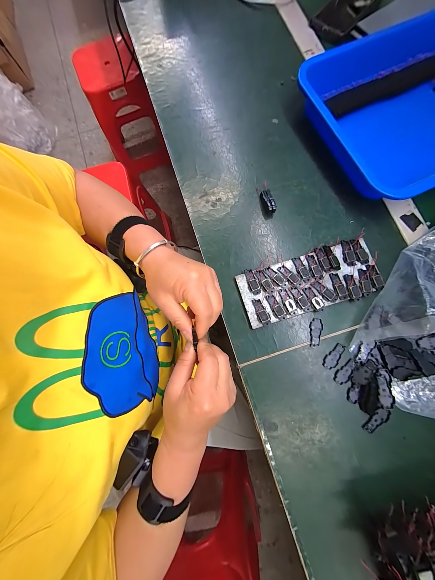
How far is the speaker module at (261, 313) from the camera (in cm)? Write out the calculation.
Opposite edges: (254, 299), (267, 324)
True span ≈ 3.8 cm
Apparent span = √((267 − 254)² + (324 − 299)²) = 28 px
Focal length ≈ 190 px
Depth = focal length × true span / apparent span = 190 × 3.8 / 28 = 25.8 cm
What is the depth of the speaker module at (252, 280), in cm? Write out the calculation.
Opposite edges: (249, 269), (256, 294)
True span ≈ 3.8 cm
Apparent span = √((256 − 249)² + (294 − 269)²) = 26 px
Depth = focal length × true span / apparent span = 190 × 3.8 / 26 = 27.8 cm
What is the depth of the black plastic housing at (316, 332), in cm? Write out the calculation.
Opposite edges: (315, 318), (315, 346)
True span ≈ 4.0 cm
Apparent span = 346 − 318 = 28 px
Depth = focal length × true span / apparent span = 190 × 4.0 / 28 = 27.1 cm
